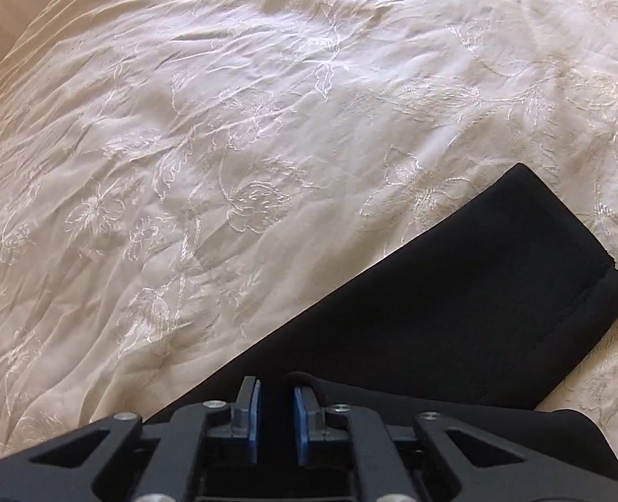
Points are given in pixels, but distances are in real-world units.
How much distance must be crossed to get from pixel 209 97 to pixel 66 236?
16.8cm

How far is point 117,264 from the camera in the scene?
0.881 ft

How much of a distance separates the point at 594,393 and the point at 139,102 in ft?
1.38

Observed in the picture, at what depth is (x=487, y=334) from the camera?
164 millimetres

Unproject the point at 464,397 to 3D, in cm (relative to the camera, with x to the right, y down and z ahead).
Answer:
(6.5, 5.9, 15.5)

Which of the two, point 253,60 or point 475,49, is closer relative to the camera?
point 475,49

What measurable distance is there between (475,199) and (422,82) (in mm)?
100

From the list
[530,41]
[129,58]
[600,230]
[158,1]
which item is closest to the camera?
[600,230]

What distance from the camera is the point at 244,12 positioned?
0.39m

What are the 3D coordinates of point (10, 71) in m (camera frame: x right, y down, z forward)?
(-0.688, -0.452, 0.722)

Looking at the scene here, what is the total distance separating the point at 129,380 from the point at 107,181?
182 millimetres

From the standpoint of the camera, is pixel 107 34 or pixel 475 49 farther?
pixel 107 34

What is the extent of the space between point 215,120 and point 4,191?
1.117 feet

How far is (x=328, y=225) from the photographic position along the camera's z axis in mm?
218

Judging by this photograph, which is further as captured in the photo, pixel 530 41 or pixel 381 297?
pixel 530 41

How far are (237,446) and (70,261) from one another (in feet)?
0.88

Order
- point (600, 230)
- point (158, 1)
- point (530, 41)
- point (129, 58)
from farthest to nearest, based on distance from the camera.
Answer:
1. point (158, 1)
2. point (129, 58)
3. point (530, 41)
4. point (600, 230)

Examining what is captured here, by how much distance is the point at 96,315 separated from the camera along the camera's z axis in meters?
0.26

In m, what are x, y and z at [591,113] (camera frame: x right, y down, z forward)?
(0.169, -0.087, 0.195)

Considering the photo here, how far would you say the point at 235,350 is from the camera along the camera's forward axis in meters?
0.21

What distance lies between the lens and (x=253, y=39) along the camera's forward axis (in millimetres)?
351

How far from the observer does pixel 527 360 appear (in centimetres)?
15.2

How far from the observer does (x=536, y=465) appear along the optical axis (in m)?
0.06
